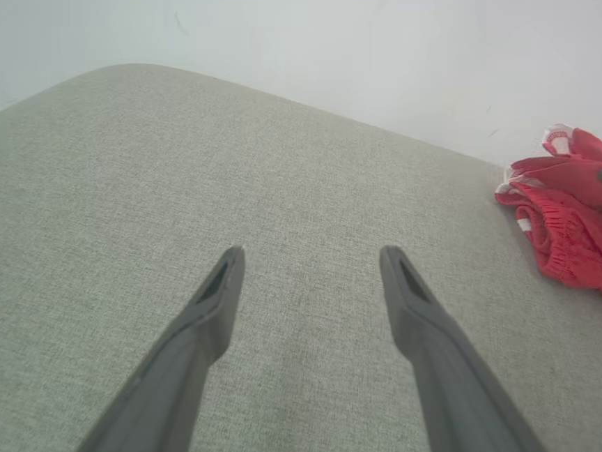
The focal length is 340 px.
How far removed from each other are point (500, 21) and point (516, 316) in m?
0.50

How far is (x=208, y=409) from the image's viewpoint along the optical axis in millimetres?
167

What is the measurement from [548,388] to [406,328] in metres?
0.20

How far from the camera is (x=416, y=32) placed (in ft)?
1.79

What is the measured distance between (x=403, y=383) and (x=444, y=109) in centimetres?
54.8

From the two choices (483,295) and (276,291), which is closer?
(276,291)

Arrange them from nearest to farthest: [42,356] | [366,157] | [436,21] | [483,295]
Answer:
[42,356], [483,295], [366,157], [436,21]

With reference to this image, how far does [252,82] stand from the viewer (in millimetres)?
630

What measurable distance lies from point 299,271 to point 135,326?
0.10 meters

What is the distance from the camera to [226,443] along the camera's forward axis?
6.24 inches

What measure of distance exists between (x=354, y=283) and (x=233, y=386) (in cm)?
10.4

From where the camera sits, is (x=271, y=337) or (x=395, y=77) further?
(x=395, y=77)

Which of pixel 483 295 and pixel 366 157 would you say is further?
pixel 366 157

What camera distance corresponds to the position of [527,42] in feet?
1.73

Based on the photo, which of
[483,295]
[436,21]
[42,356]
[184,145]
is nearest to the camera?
[42,356]

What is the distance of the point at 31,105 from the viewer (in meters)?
0.34

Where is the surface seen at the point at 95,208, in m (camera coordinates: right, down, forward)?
(-0.144, -0.012, 0.238)

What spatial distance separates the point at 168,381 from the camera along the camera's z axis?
6.4cm

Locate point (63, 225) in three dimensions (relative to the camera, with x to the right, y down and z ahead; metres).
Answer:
(-0.157, 0.000, 0.223)

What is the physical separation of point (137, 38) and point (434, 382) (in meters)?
0.73

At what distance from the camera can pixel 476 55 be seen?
1.802 ft

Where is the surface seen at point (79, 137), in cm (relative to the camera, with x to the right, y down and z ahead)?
(-19.4, -7.7, 29.9)

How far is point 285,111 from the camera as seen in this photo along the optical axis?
0.43 meters
